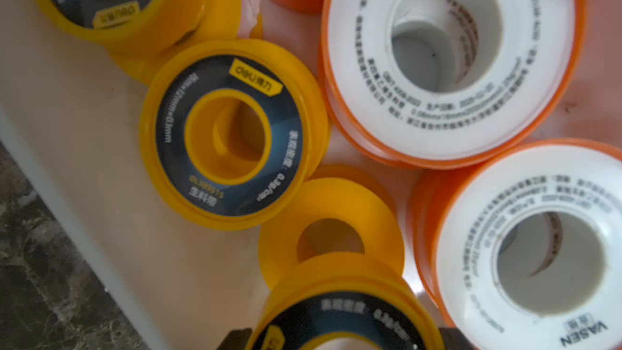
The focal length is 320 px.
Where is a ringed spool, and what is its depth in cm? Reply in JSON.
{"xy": [452, 32], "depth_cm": 11.0}
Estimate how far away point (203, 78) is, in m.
0.102
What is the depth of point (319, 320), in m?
0.078
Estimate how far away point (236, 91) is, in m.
0.102
